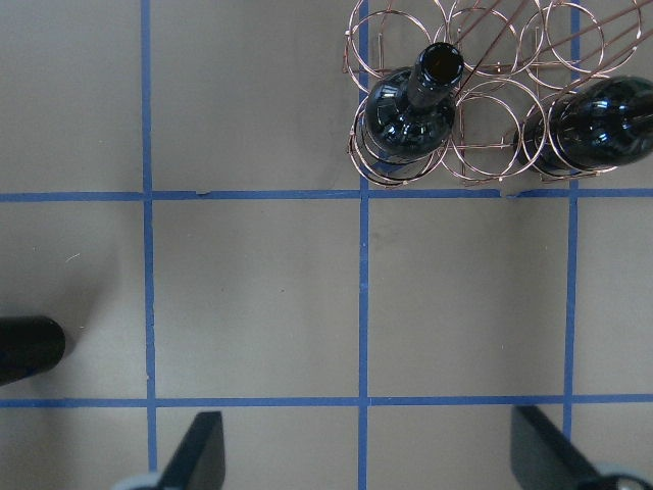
The arm's lateral step to align the jaws with the bottle at pixel (411, 106) is 4.7 centimetres to the right.
In the wrist view, the vertical jog that puts the tool tip in line with the bottle at pixel (411, 106) is 14.1 centimetres up.
The forward offset of the bottle at pixel (411, 106) from the gripper's fingertips along the approach axis is 19.4 centimetres.
